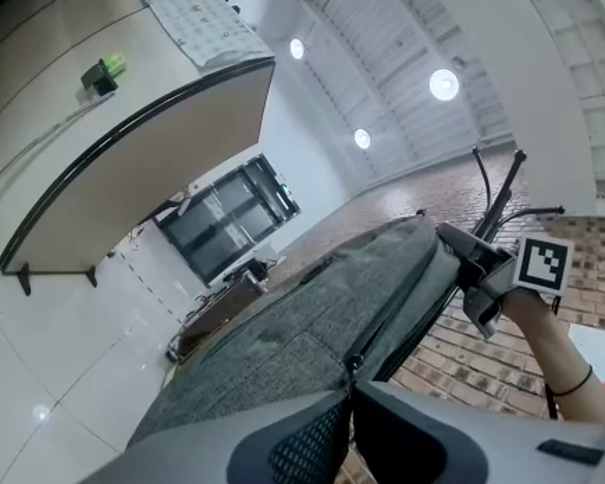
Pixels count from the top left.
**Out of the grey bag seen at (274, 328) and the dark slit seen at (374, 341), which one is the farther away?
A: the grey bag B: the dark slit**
A

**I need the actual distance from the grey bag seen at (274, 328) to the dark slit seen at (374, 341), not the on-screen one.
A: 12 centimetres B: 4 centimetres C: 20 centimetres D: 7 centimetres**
D

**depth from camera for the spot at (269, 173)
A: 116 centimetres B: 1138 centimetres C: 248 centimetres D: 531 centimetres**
D

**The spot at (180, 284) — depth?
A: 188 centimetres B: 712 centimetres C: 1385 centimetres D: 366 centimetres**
D

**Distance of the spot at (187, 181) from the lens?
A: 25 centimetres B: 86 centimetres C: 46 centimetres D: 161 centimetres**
D

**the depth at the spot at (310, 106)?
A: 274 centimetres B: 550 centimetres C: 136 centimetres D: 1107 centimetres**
B

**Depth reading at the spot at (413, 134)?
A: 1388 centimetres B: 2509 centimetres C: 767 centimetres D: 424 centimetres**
D

